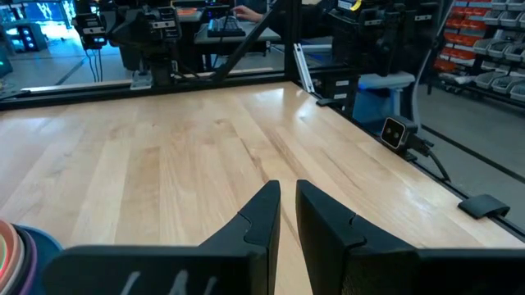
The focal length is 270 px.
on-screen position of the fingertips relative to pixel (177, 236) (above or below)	above
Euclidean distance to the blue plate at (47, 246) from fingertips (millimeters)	271
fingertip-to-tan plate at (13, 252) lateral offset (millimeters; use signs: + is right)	-222
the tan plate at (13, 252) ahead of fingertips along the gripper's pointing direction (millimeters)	82
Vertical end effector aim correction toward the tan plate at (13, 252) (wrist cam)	down
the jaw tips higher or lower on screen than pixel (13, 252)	higher
